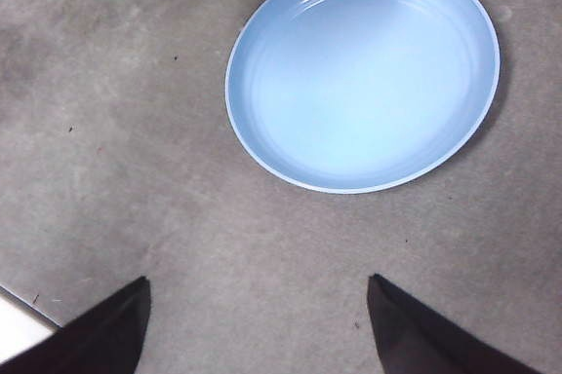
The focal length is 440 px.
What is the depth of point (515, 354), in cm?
26.9
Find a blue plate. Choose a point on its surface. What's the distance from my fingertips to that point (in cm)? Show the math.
Where the fingertips would meet: pixel (261, 290), depth ≈ 12.3 cm
Blue plate: pixel (363, 71), depth ≈ 35.6 cm
Ahead = object depth - fingertip depth = 35.6 - 12.3 = 23.3 cm
Right of the fingertips ≈ 8.4 cm
Down from the fingertips ≈ -12.1 cm
Straight-line distance = √(ahead² + right² + down²) = √(23.3² + 8.4² + (-12.1)²) = 27.6 cm
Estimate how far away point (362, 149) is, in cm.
33.2
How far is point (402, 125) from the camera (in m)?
0.329
